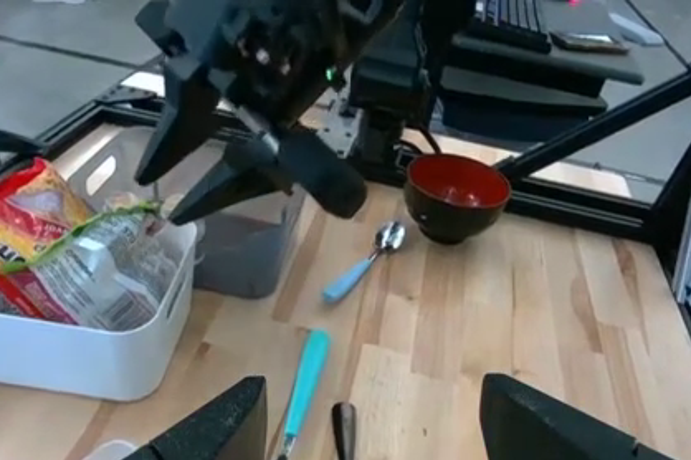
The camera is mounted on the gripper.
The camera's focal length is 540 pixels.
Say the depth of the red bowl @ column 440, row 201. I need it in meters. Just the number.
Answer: 0.544
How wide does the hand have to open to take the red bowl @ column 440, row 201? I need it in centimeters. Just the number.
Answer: 10.2
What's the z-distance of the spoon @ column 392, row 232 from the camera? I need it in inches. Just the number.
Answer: 23.1
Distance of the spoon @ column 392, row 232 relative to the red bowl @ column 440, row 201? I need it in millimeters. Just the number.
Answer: 66
